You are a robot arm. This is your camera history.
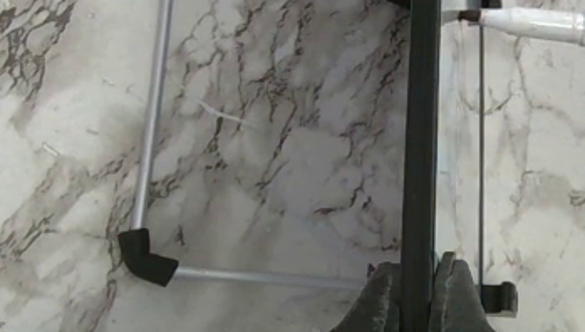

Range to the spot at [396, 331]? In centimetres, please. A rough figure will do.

11

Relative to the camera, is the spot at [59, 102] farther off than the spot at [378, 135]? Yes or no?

no

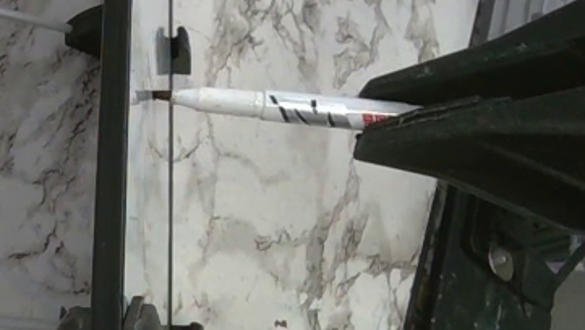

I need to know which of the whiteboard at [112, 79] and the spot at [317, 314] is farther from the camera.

spot at [317, 314]

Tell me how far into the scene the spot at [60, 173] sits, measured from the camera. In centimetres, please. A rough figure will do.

33

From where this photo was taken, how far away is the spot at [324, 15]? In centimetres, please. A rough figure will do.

54

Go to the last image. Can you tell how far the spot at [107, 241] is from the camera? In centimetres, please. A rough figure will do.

12

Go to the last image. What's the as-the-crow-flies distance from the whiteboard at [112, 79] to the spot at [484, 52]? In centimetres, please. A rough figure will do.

13

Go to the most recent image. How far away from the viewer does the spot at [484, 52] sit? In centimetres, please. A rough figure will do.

22

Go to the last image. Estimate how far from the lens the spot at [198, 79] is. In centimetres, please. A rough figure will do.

42

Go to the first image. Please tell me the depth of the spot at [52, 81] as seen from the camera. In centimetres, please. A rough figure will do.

30

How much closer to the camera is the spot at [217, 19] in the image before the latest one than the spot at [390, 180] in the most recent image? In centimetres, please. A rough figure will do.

19

